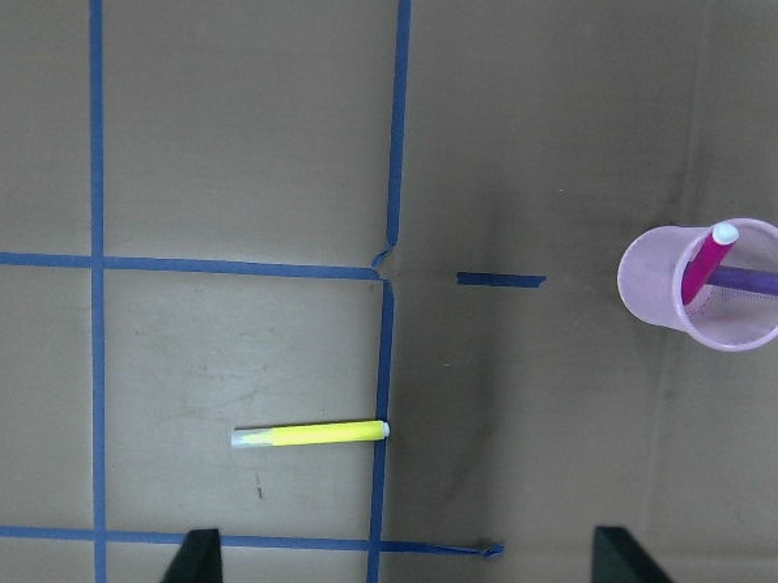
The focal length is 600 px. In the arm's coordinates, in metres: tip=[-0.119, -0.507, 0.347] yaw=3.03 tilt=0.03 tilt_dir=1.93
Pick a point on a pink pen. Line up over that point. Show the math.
Pink pen: at (721, 241)
Where the gripper would land: (372, 330)
Error right in the image: about 0.223 m
Error up in the image: about 0.072 m
Image right, in the arm's axes = (cos(yaw), sin(yaw)) = (cos(3.03), sin(3.03)) = (-0.994, 0.111)
Image up, in the arm's axes = (-sin(yaw), cos(yaw)) = (-0.111, -0.994)
Move = error right * image right + error up * image up = 0.223 * (-0.994, 0.111) + 0.072 * (-0.111, -0.994) = (-0.230, -0.047) m
New position = tip + move = (-0.119, -0.507) + (-0.230, -0.047) = (-0.349, -0.554) m
Distance to move = sqrt((-0.230)^2 + (-0.047)^2) = 0.235 m
Already lined up (within 0.02 m)? 0.235 >= 0.02, so no
